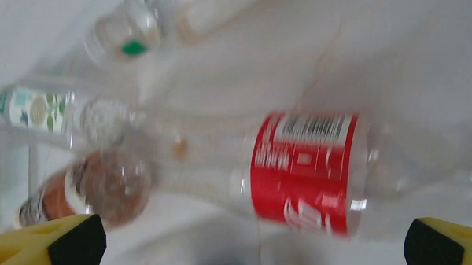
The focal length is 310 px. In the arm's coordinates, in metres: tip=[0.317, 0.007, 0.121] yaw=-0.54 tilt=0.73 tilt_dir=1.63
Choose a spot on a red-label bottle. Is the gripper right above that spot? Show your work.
Red-label bottle: at (303, 171)
Spot straight below the gripper: (302, 208)
Offset right in the image ≈ 0.001 m
Offset up in the image ≈ 0.016 m
Image right, in the arm's axes = (cos(yaw), sin(yaw)) = (cos(-0.54), sin(-0.54)) = (0.858, -0.514)
Image up, in the arm's axes = (-sin(yaw), cos(yaw)) = (0.514, 0.858)
Move = offset right * image right + offset up * image up = 0.001 * (0.858, -0.514) + 0.016 * (0.514, 0.858) = (0.009, 0.013) m
Goal = tip + move = (0.317, 0.007) + (0.009, 0.013) = (0.326, 0.020) m
Length of the move = sqrt(0.009^2 + 0.013^2) = 0.016 m
Lined up (within 0.02 m)? 0.016 < 0.02, so yes
